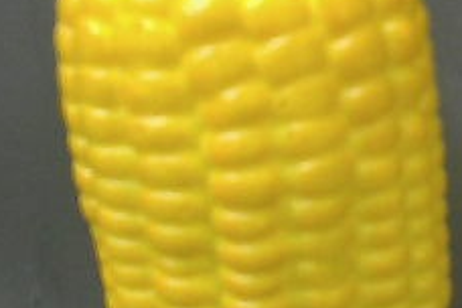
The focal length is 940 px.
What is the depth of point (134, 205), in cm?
11.2
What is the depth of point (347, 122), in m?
0.108
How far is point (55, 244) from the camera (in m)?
0.167
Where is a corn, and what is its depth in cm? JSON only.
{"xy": [248, 80], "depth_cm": 10.4}
